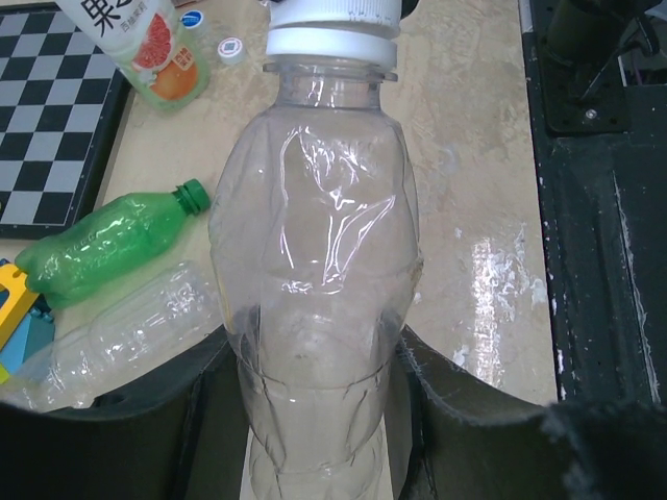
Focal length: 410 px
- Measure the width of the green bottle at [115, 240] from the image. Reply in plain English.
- The green bottle at [115, 240] is roughly 5.8 cm across.
